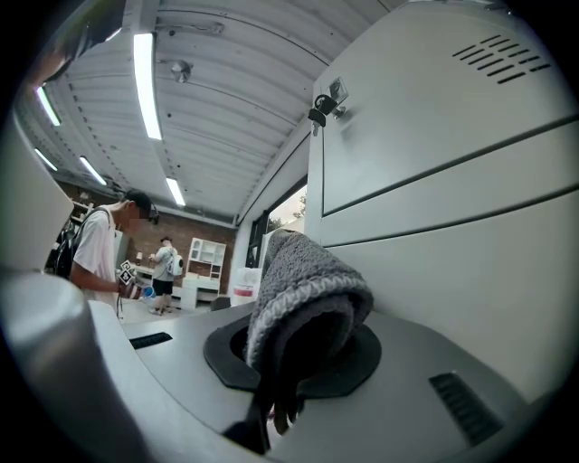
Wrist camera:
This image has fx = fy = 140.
1. I'd like the distance from the camera to the spot at pixel (230, 151).
178 cm.
2. I'd like the distance from the camera to the spot at pixel (185, 313).
250 cm.
3. I'd like the distance from the camera to the spot at pixel (244, 225).
375 cm.
4. I'd like the distance from the camera to the spot at pixel (206, 226).
376 cm.
5. I'd like the distance from the camera to the spot at pixel (414, 182).
6 cm.
6. I'd like the distance from the camera to the spot at pixel (223, 278).
372 cm.
7. For this image, determine the depth of the spot at pixel (195, 124).
127 cm.
8. Length of the straight line joining the spot at pixel (223, 278) and the spot at pixel (244, 225)?
173 cm.
